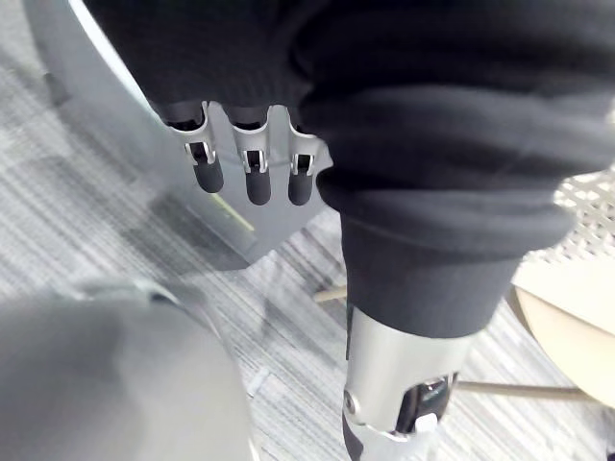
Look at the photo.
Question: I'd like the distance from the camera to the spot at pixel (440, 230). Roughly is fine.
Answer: 6 centimetres

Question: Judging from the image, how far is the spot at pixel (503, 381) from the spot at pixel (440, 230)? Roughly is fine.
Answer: 108 centimetres

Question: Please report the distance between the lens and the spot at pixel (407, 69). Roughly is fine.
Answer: 5 centimetres

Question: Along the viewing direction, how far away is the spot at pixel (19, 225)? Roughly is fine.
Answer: 48 centimetres

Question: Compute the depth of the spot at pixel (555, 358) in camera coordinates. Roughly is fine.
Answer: 35 centimetres

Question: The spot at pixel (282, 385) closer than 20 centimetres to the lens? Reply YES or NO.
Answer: NO

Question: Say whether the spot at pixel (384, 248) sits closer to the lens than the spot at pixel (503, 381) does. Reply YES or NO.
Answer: YES

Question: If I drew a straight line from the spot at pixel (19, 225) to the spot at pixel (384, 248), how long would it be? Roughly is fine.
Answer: 65 centimetres

